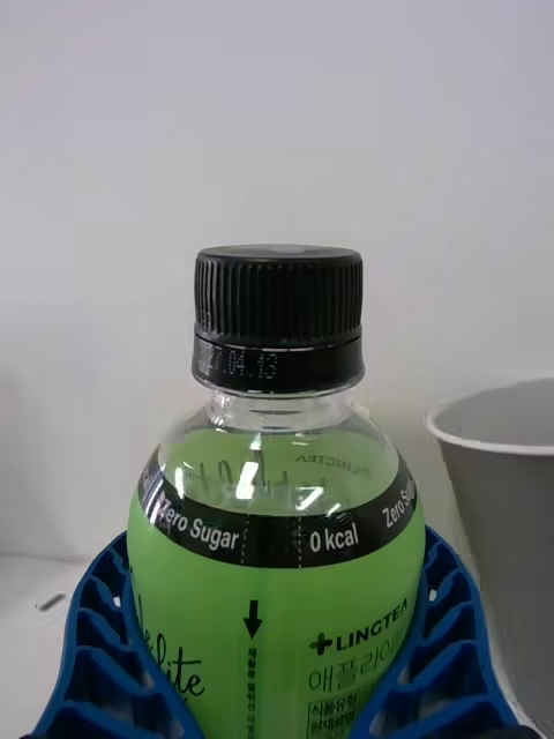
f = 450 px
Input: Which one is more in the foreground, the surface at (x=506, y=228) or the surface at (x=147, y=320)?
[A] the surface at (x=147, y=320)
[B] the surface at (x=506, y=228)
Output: B
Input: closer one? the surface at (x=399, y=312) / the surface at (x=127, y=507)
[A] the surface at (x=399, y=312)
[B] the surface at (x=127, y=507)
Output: A
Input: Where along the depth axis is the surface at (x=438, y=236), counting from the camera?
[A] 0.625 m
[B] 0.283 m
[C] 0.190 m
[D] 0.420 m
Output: D
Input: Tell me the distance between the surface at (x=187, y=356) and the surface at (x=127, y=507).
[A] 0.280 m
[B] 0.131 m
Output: A
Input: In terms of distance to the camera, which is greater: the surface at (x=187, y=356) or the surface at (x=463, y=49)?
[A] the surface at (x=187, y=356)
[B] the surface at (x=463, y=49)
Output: A
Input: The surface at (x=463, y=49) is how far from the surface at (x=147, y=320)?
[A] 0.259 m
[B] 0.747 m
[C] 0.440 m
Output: C
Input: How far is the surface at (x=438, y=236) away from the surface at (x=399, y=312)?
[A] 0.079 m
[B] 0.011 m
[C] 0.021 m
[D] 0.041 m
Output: A
